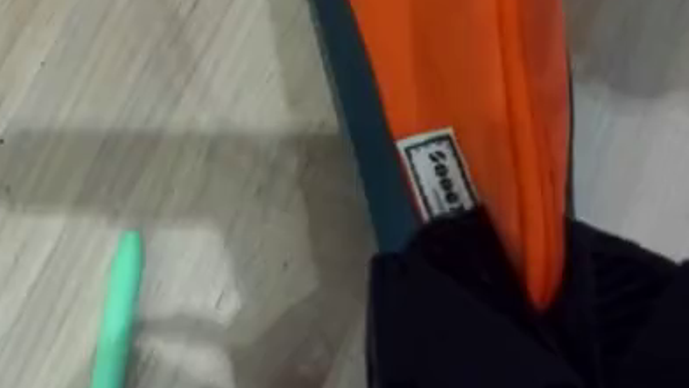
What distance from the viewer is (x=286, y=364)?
0.23m

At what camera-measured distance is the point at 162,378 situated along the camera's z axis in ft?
0.74

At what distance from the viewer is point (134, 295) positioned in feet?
0.73

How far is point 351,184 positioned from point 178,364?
0.291 ft

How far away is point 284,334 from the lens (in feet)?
0.77

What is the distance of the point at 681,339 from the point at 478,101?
3.05 inches

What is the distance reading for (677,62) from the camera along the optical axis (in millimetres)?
280

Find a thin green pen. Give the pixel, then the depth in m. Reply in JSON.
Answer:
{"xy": [104, 369], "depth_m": 0.216}

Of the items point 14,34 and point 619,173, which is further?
point 619,173

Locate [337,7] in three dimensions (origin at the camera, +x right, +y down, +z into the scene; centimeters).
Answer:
(-0.2, -6.8, 23.2)

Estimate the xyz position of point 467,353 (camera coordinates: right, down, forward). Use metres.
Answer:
(0.025, 0.032, 0.130)

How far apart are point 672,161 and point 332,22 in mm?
161

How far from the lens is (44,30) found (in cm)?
22.2

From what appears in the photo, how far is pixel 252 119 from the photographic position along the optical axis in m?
0.24

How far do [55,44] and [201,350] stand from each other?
117mm

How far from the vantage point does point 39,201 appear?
21.9 centimetres

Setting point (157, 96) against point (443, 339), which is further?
point (157, 96)

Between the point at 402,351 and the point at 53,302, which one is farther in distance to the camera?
the point at 53,302
